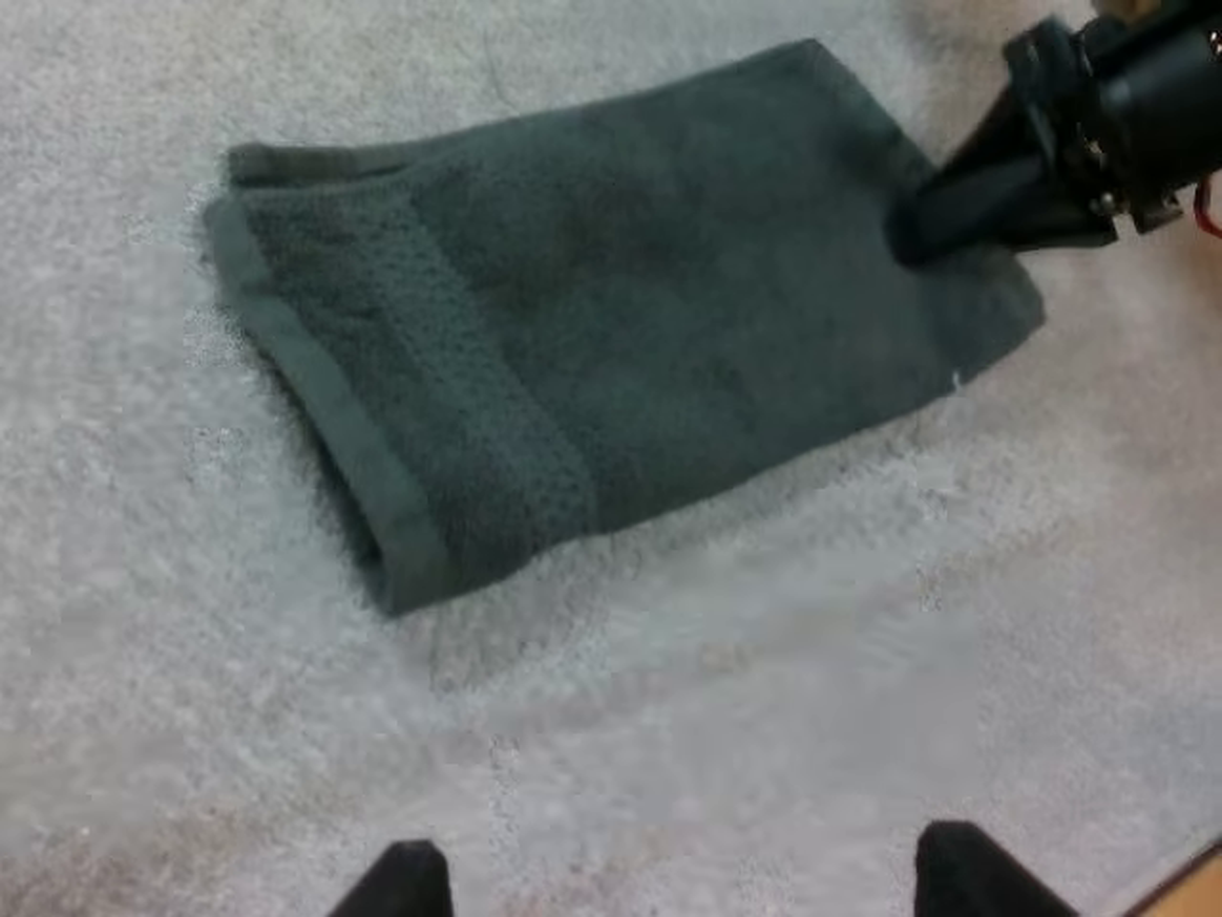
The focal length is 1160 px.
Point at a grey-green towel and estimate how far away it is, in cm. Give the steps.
Position in the image: (548, 325)
Endpoints: (558, 111), (708, 495)
Size in pixels = √((708 − 558)² + (495 − 111)²) = 412 px
Physical size ≈ 12.7 cm
Distance = focal length × physical size / size in pixels = 1160 × 12.7 / 412 = 35.8 cm
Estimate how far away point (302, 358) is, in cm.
29.8
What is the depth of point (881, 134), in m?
0.422
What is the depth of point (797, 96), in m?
0.409
